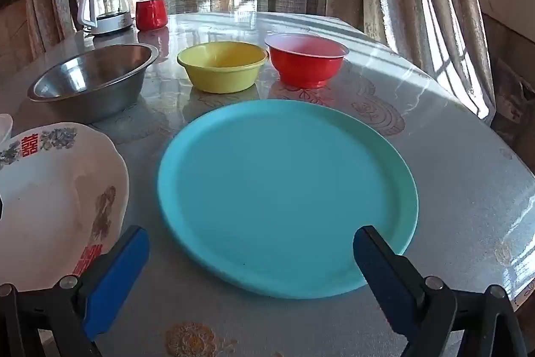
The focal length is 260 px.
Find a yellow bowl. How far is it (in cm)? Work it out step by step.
Location: (230, 71)
Endpoints: (184, 67), (260, 67)
Apparent span = 260 - 184 = 76 px
True span ≈ 8.8 cm
Depth = focal length × true span / apparent span = 260 × 8.8 / 76 = 30.1 cm
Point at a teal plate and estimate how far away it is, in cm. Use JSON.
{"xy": [267, 188], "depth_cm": 19.4}
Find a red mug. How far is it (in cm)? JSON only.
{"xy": [151, 11], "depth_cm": 57.7}
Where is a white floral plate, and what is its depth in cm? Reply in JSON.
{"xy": [61, 179], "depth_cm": 17.3}
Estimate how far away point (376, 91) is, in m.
0.349
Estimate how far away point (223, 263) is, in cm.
14.0
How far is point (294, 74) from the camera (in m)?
0.321
